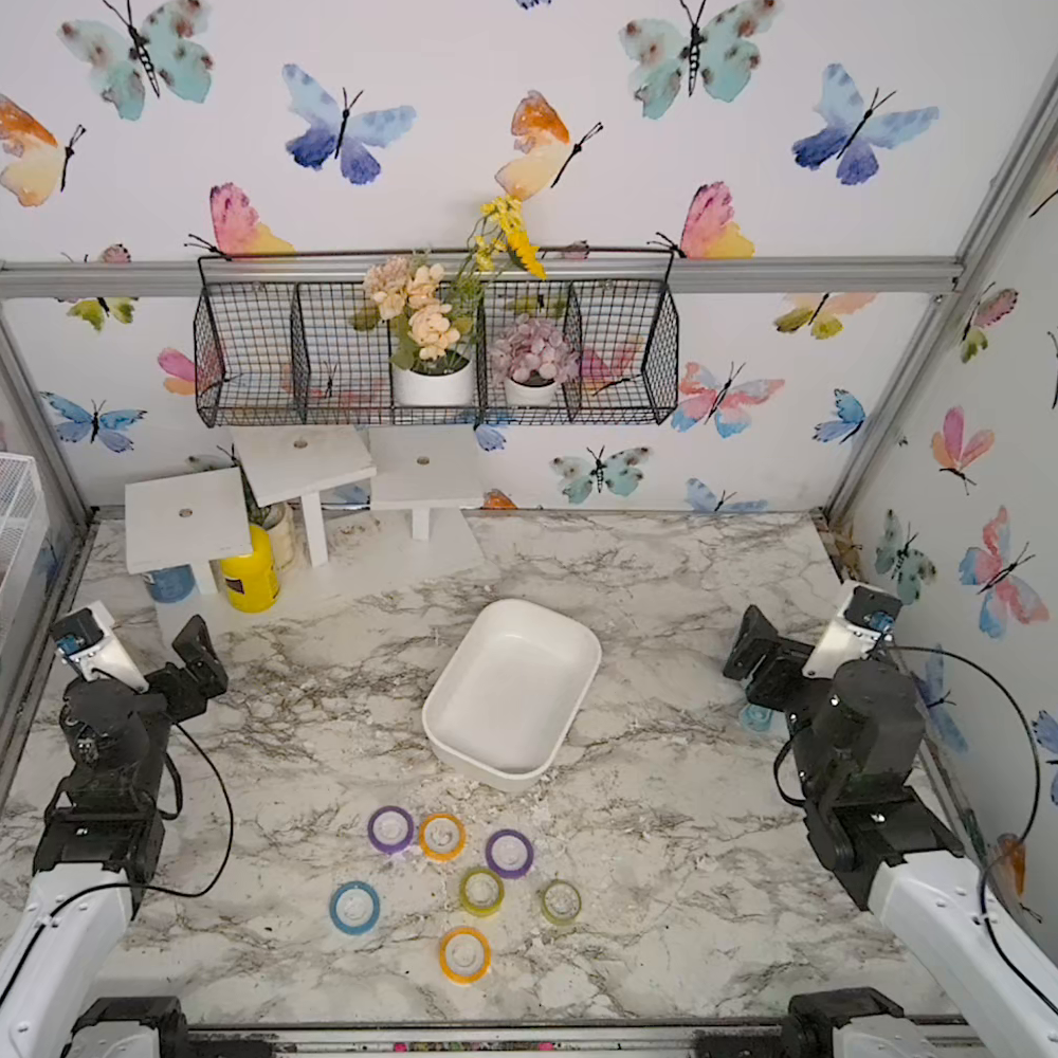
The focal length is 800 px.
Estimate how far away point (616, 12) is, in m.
0.773
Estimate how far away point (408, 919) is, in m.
0.853
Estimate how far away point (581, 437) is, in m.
1.189
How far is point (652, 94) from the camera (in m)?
0.830
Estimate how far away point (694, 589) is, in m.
1.148
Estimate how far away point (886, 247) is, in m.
0.949
